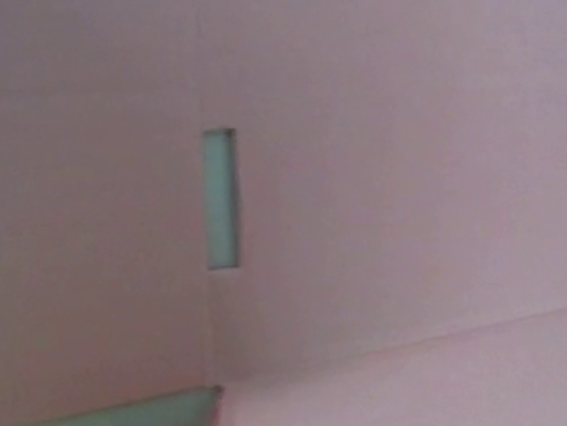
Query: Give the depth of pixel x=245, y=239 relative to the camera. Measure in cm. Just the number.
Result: 10
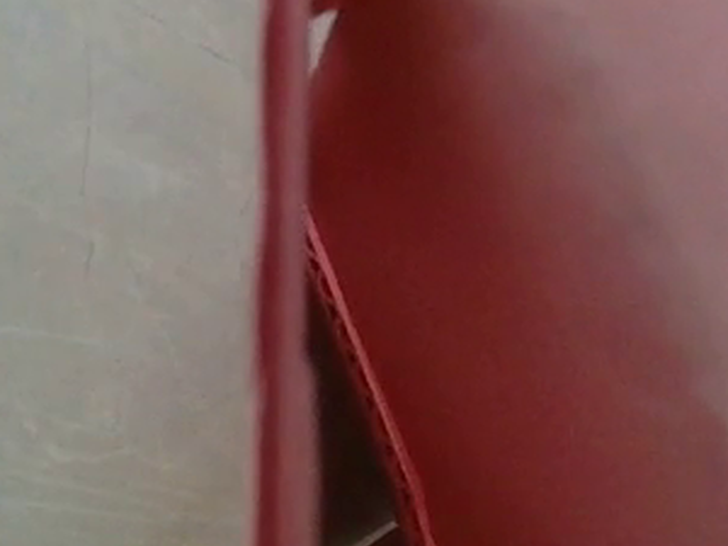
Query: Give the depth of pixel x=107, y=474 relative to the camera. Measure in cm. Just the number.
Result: 12
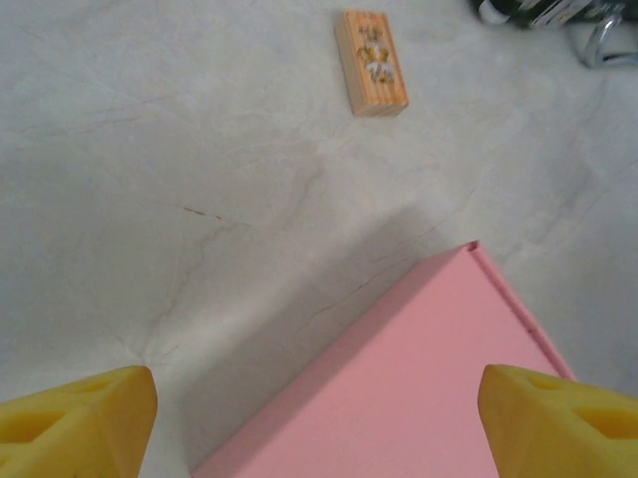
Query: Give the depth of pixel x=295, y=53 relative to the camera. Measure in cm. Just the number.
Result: 22
